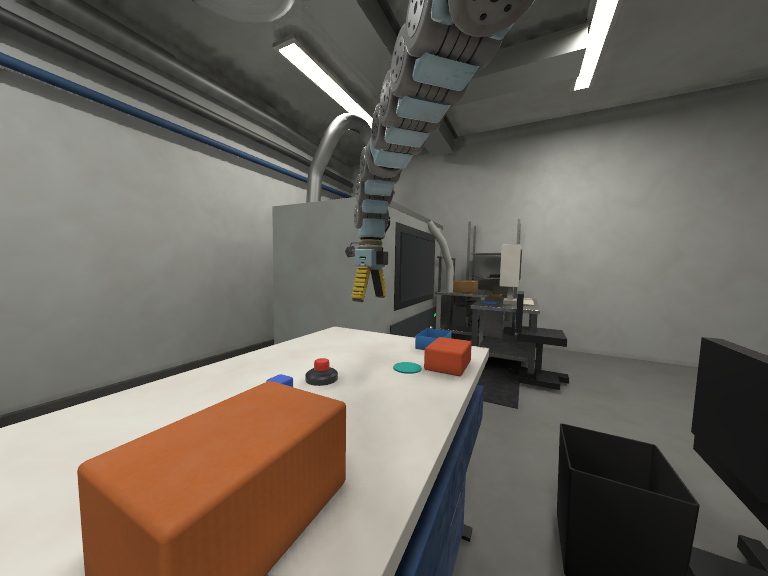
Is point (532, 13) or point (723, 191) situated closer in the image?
point (532, 13)

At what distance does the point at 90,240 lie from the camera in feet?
7.78

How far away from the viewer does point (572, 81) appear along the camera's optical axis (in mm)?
3105

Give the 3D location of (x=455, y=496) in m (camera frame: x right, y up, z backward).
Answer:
(0.196, -0.570, -0.766)

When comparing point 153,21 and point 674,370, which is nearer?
point 153,21

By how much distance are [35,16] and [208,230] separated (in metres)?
1.85

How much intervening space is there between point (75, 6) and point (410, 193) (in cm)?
415.7

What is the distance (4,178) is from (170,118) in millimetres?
1386

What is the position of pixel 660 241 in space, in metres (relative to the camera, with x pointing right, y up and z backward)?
(3.594, 0.604, -3.638)

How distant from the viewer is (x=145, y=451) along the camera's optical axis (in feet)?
1.06

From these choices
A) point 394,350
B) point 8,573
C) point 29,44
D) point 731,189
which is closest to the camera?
point 8,573

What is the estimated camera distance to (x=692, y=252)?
350.9cm

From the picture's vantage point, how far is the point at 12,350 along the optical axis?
6.688 ft

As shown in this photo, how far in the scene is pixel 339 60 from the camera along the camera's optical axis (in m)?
3.00

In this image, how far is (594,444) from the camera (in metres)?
1.32

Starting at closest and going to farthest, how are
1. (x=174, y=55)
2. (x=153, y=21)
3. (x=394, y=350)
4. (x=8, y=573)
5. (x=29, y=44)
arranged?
(x=8, y=573), (x=394, y=350), (x=29, y=44), (x=153, y=21), (x=174, y=55)

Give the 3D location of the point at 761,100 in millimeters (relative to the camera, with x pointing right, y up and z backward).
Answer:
(4284, 2128, -3176)

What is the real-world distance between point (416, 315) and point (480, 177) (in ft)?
8.87

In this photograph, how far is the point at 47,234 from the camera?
2.16 m

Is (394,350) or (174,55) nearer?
(394,350)

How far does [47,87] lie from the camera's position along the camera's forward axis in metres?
2.12

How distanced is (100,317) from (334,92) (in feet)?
10.95

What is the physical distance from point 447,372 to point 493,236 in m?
4.10
